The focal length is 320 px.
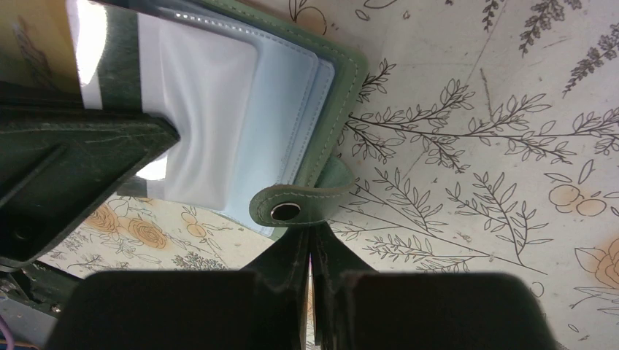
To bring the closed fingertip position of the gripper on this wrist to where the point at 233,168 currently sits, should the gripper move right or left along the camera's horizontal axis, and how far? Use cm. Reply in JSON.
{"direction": "left", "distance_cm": 3.3}

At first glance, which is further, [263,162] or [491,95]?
[263,162]

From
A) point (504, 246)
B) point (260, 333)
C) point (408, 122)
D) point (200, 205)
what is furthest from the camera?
point (200, 205)

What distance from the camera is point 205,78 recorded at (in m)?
0.113

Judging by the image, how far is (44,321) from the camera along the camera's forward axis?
38.7 centimetres

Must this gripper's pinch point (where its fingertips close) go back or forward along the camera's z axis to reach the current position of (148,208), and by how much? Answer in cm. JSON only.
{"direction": "forward", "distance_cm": 3.6}

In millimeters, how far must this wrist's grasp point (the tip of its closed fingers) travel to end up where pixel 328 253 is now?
58

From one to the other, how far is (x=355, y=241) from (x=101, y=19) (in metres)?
0.134

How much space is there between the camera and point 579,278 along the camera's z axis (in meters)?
0.131

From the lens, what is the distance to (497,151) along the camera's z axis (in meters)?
0.108

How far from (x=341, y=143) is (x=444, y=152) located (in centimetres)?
3.8

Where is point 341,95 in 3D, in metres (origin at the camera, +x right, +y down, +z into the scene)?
(0.010, -0.028, 0.106)

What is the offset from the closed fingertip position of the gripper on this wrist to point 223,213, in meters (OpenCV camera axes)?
(-0.043, -0.001, 0.005)

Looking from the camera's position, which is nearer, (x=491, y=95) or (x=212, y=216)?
(x=491, y=95)

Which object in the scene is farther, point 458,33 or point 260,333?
point 458,33

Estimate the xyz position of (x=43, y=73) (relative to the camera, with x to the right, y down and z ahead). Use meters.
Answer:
(-0.115, -0.045, 0.134)

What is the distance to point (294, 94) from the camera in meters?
0.107

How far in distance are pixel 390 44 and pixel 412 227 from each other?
78 millimetres

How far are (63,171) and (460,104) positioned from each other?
0.462 feet

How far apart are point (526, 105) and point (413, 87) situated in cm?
3.5

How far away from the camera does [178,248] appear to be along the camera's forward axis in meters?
0.203

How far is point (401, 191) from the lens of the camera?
0.422 feet

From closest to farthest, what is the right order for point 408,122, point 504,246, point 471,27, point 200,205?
point 471,27
point 408,122
point 504,246
point 200,205

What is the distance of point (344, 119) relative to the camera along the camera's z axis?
112 millimetres

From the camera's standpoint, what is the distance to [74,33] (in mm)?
105

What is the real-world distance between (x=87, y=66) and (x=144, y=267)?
168mm

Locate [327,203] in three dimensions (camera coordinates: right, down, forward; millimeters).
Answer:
(5, 9, 114)
